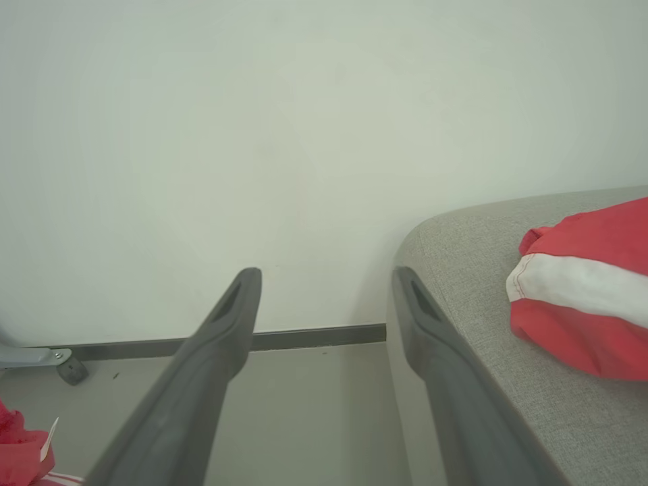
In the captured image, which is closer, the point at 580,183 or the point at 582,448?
the point at 582,448

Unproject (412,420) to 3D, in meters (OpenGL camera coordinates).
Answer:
(0.093, -0.189, -0.334)

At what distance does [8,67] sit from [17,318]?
1.793 ft

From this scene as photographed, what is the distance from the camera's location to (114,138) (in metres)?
0.518

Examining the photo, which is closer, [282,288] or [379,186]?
[379,186]

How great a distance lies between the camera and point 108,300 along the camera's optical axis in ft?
2.266

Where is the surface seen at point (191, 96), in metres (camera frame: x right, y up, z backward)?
(-0.184, 0.203, -0.480)

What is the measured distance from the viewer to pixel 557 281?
0.198 meters

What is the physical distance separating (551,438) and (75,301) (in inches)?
32.93

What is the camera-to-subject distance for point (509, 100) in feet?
1.458

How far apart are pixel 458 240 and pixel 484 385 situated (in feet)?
1.090

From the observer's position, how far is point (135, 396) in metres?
0.678

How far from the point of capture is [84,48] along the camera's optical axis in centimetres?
45.9

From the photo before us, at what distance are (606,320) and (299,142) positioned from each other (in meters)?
0.428

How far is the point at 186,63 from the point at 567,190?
0.577 m

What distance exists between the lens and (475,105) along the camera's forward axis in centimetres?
45.2

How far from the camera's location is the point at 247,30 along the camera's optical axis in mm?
435

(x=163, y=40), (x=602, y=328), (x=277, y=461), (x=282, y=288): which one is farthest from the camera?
(x=282, y=288)

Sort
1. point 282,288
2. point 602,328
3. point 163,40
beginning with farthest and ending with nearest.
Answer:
point 282,288 > point 163,40 > point 602,328

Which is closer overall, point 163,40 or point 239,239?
point 163,40

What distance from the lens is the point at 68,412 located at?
0.661m

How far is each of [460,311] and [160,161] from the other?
1.586ft

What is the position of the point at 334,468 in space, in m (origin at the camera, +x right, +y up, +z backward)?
(0.015, -0.357, -0.496)
